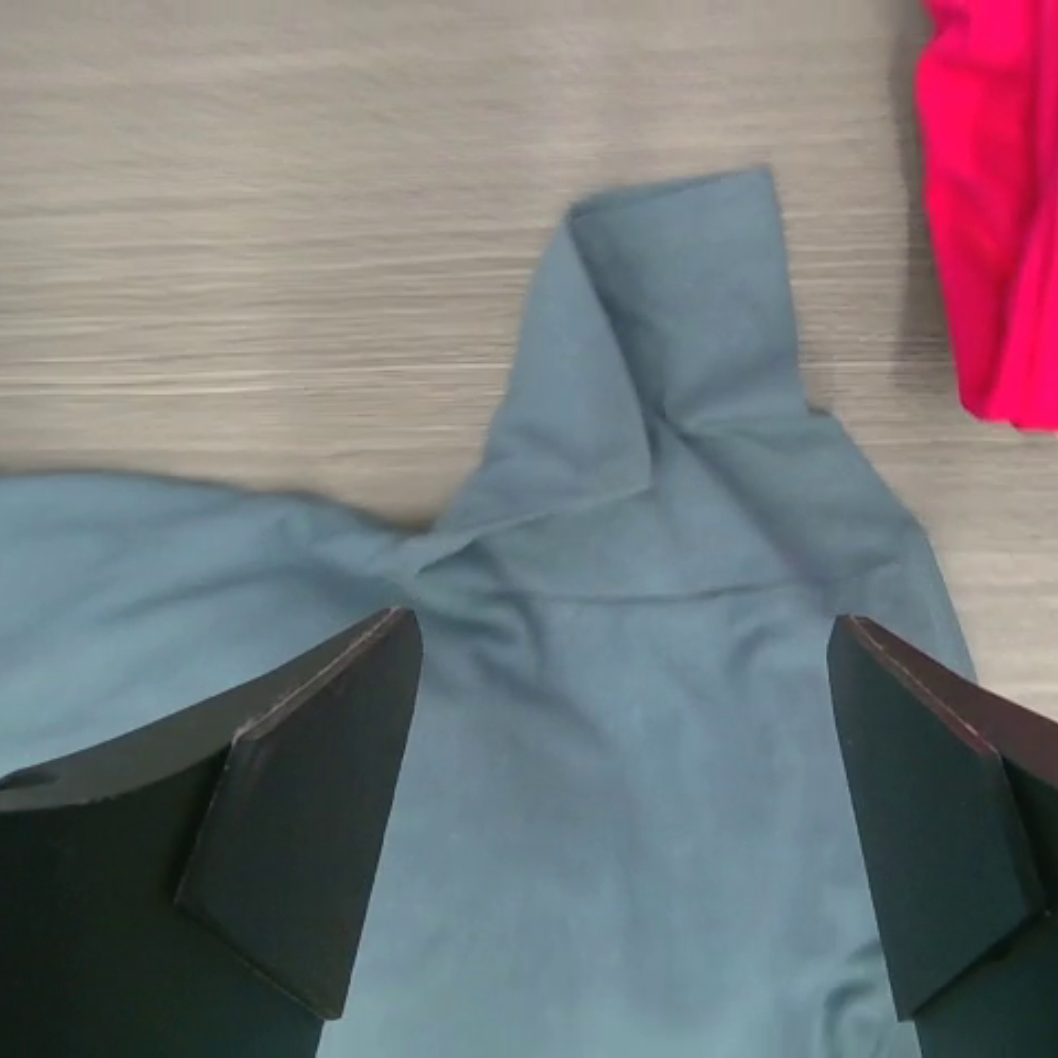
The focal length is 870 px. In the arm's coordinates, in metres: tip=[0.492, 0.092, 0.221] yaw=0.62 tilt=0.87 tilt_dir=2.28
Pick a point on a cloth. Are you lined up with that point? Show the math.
Cloth: at (622, 876)
Where the gripper would land, going straight down: (677, 569)
Offset right in the image ≈ -0.021 m
Offset up in the image ≈ -0.124 m
Image right, in the arm's axes = (cos(yaw), sin(yaw)) = (cos(0.62), sin(0.62)) = (0.814, 0.581)
Image up, in the arm's axes = (-sin(yaw), cos(yaw)) = (-0.581, 0.814)
Move = offset right × image right + offset up × image up = -0.021 × (0.814, 0.581) + (-0.124) × (-0.581, 0.814) = (0.055, -0.113) m
Goal = tip + move = (0.492, 0.092) + (0.055, -0.113) = (0.547, -0.021) m
Distance to move = √(0.055² + (-0.113)²) = 0.126 m
Lined up (within 0.02 m)? 0.126 ≥ 0.02, so no
